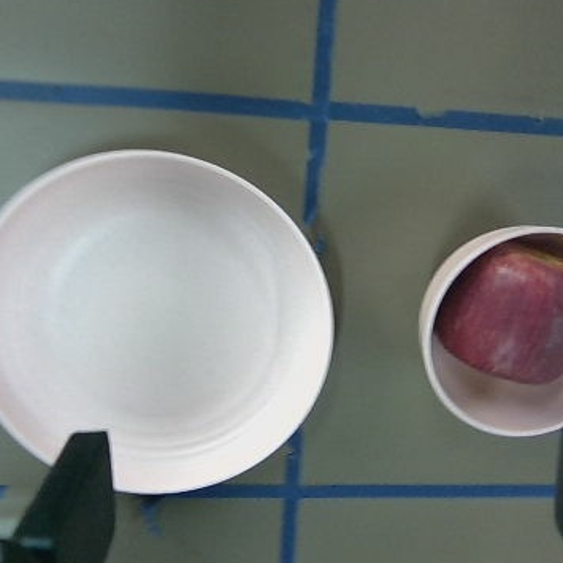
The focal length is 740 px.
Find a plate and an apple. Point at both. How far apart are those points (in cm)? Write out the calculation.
Plate: at (148, 305), depth ≈ 42.7 cm
Apple: at (514, 313), depth ≈ 38.8 cm
Offset in the image plane ≈ 19.8 cm
Depth offset = 42.7 - 38.8 = 3.9 cm
Straight-line distance = √(offset in the image plane² + depth offset²) = √(19.8² + 3.9²) = 20.2 cm
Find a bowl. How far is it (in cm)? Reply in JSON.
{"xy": [497, 405], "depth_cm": 43.3}
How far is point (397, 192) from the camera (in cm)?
42.8
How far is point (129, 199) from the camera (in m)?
0.404
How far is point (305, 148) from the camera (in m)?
0.414
